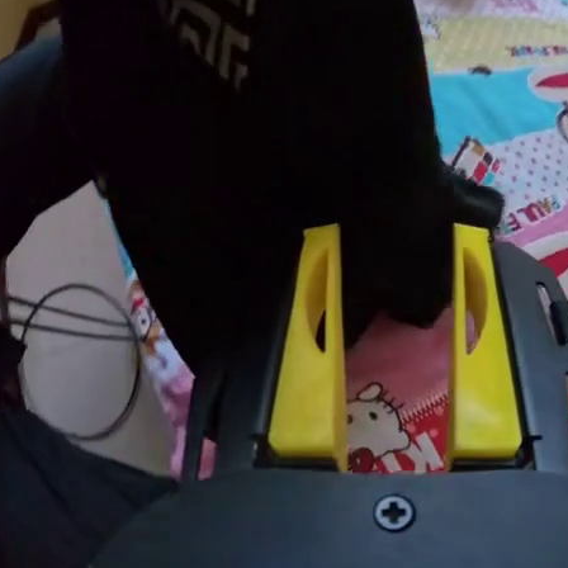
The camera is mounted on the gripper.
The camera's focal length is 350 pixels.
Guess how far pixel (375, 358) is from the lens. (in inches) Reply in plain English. In this image, the depth of pixel (375, 358) is roughly 10.0 in.
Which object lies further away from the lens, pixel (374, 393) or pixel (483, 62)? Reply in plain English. Comparing how far pixel (374, 393) and pixel (483, 62) are from the camera, the farther is pixel (483, 62).
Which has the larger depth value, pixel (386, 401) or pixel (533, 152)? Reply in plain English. Between pixel (533, 152) and pixel (386, 401), the one that lies farther from the camera is pixel (533, 152).
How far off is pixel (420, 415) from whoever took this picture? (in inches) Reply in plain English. The photo places pixel (420, 415) at a depth of 9.8 in.
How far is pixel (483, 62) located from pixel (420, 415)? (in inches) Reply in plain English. Going straight from pixel (483, 62) to pixel (420, 415) covers 16.0 in.
